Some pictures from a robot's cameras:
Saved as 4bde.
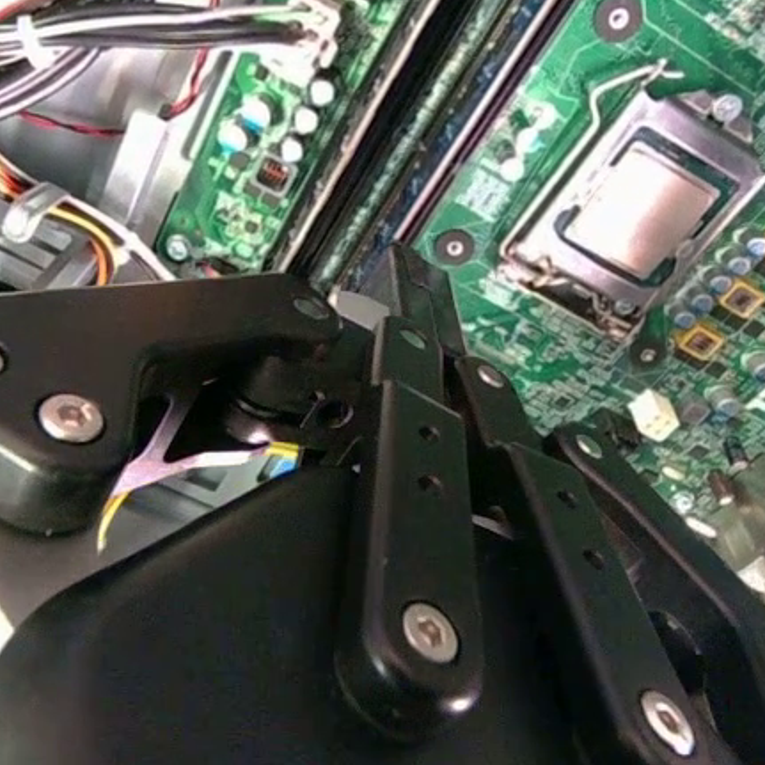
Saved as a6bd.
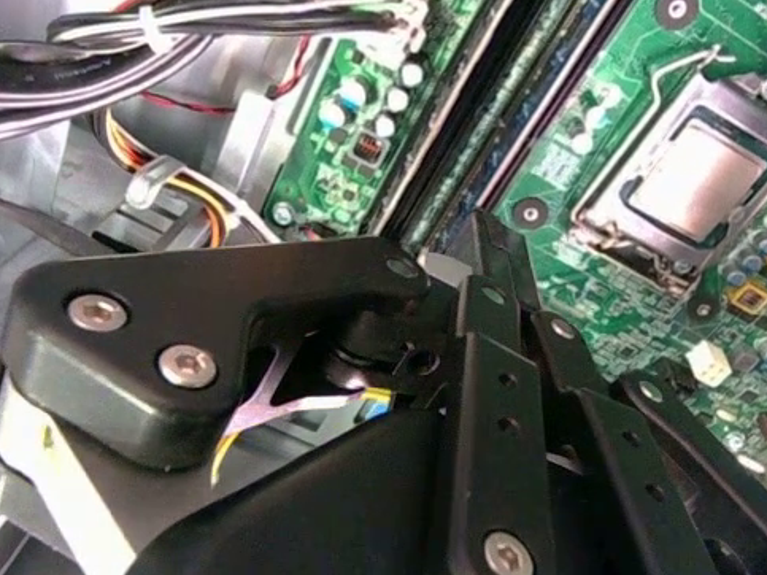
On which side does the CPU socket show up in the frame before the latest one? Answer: right
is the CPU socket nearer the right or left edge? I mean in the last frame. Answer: right
